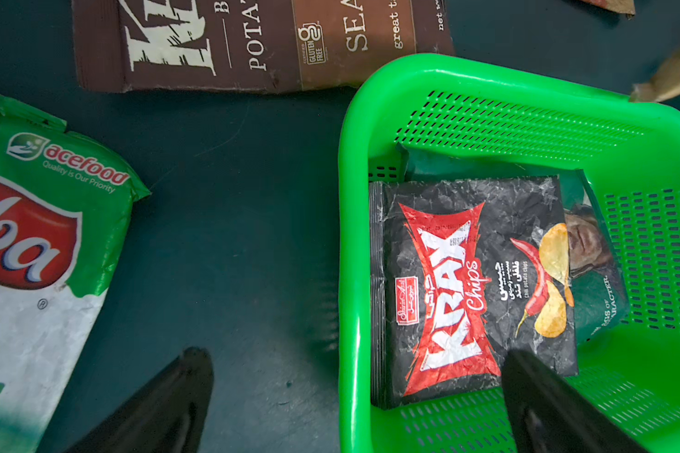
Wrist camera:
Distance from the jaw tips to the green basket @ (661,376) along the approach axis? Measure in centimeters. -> Around 12.3 cm to go.
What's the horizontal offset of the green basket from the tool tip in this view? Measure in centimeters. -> 28.5 cm to the right or so.
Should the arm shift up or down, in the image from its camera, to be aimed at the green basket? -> Down, in the camera frame.
